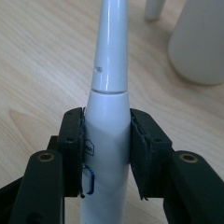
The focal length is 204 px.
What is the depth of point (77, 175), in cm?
7.6
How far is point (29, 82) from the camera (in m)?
0.207
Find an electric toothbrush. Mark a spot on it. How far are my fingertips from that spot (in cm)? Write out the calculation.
Where the fingertips would meet: pixel (104, 123), depth ≈ 11.2 cm
Electric toothbrush: pixel (105, 135), depth ≈ 8.8 cm
Ahead = object depth - fingertip depth = 8.8 - 11.2 = -2.4 cm
Right of the fingertips ≈ -0.1 cm
Down from the fingertips ≈ 0.4 cm
Straight-line distance = sqrt(ahead^2 + right^2 + down^2) = sqrt((-2.4)^2 + (-0.1)^2 + 0.4^2) = 2.4 cm
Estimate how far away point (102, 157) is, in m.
0.089
